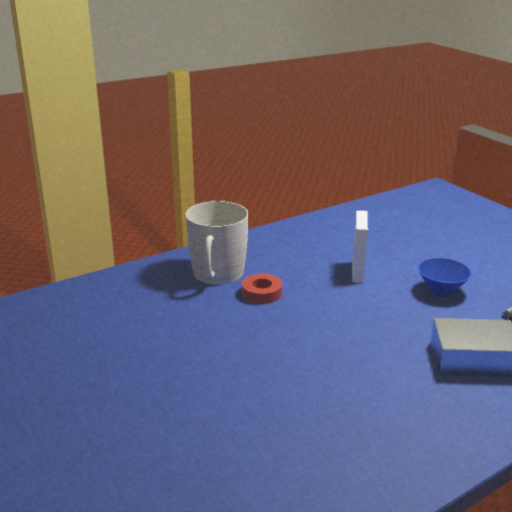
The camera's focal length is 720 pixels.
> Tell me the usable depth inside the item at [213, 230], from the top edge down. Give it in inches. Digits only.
4.1
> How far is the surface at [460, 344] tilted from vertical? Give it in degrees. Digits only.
88
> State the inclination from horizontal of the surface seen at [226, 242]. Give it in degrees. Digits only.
88
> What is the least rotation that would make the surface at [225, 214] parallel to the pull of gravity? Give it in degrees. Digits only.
2
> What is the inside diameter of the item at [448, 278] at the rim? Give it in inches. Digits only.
3.2
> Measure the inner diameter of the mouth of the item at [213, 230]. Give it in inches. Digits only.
3.8
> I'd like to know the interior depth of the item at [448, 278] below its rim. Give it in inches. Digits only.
1.2
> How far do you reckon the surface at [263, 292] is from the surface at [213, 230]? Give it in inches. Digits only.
4.9
